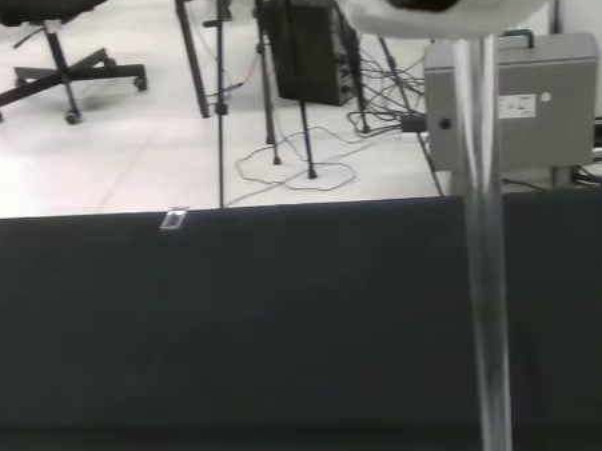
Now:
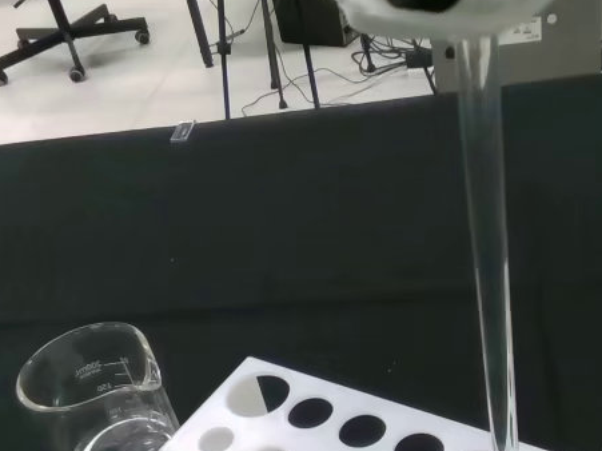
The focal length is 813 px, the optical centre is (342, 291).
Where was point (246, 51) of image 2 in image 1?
[243, 104]
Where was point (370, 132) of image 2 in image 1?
[364, 234]
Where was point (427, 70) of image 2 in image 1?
[421, 135]
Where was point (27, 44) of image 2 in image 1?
[24, 84]
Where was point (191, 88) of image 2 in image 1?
[186, 137]
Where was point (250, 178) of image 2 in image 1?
[241, 276]
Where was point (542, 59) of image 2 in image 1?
[537, 137]
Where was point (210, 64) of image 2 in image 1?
[206, 115]
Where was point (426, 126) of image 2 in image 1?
[421, 231]
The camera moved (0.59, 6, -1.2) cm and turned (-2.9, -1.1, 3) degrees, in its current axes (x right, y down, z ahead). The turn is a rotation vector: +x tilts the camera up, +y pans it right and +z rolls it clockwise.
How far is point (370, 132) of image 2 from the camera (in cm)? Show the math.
Same point in image 1: (364, 234)
Lens distortion: small
Without the rotation = (364, 234) rotated by (2.9, 1.1, -3) degrees = (376, 191)
Shift in y = 191 - 132 = 59 px
Pixels from centre = 191 - 291 = -100 px
Depth = (focal length * move down - pixels from centre * move ahead) / shift = (813 * 6 - (-100) * (-1.2)) / 59 = (4878 - 120) / 59 = 4758 / 59 = 80.6 cm
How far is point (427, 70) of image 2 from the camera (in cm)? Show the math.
Same point in image 1: (421, 135)
Lens distortion: small
Without the rotation = (421, 135) rotated by (2.9, 1.1, -3) degrees = (428, 87)
Shift in y = 87 - 70 = 17 px
Pixels from centre = 87 - 291 = -204 px
Depth = (focal length * move down - pixels from centre * move ahead) / shift = (813 * 6 - (-204) * (-1.2)) / 17 = (4878 - 244.8) / 17 = 4633.2 / 17 = 272.5 cm
